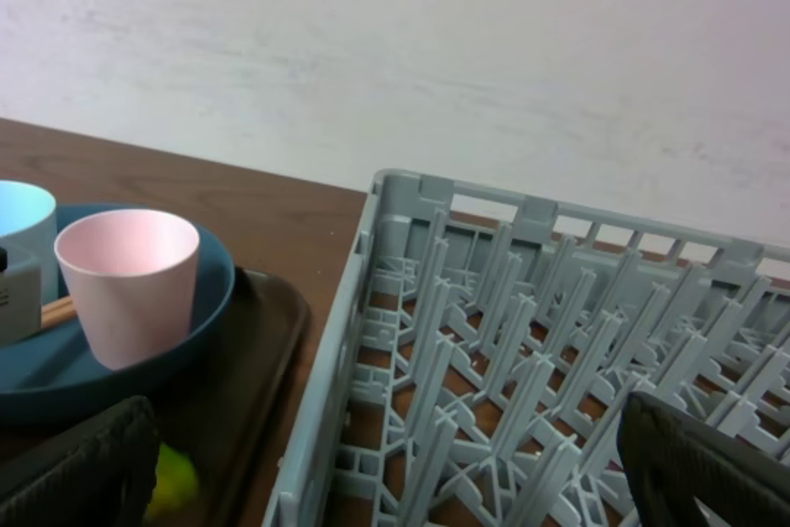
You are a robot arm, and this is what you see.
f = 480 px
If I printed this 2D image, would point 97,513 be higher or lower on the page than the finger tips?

In the 2D image, point 97,513 appears lower than the finger tips.

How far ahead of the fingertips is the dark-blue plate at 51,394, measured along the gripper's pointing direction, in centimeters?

10.4 cm forward.

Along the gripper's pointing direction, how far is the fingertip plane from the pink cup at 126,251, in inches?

Roughly 8.1 in ahead of the tips.

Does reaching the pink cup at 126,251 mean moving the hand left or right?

From what I can see, left.

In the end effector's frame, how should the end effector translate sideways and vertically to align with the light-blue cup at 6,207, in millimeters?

It's 237 mm left and 21 mm down in the gripper's frame.

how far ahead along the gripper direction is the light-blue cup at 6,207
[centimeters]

Approximately 21.3 cm.

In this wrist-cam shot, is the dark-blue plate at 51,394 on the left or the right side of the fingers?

Easy: left.

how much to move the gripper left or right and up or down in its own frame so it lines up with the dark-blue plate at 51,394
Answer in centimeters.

It's 15.6 cm left and 7.9 cm down.

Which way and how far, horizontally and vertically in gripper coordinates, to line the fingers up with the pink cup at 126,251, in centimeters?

In the end effector's frame, pointing the fingers straight at the pink cup at 126,251 calls for a shift of 16.2 cm left and 4.8 cm down.

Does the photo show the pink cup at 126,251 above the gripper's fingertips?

Yes.

